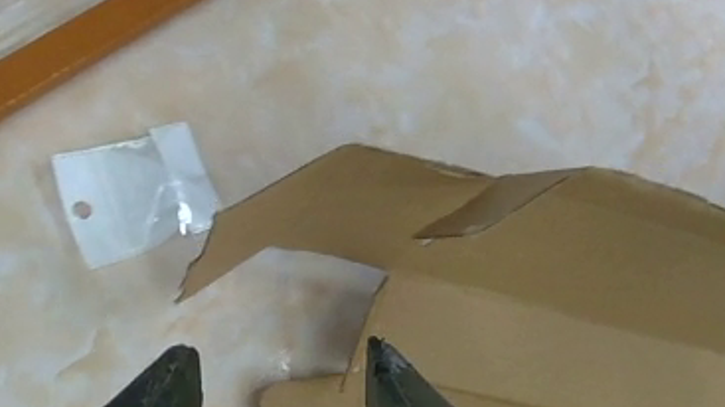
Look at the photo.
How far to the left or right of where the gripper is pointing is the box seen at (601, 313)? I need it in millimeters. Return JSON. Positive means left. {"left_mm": -151}
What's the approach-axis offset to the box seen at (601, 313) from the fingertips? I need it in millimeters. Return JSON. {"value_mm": 135}
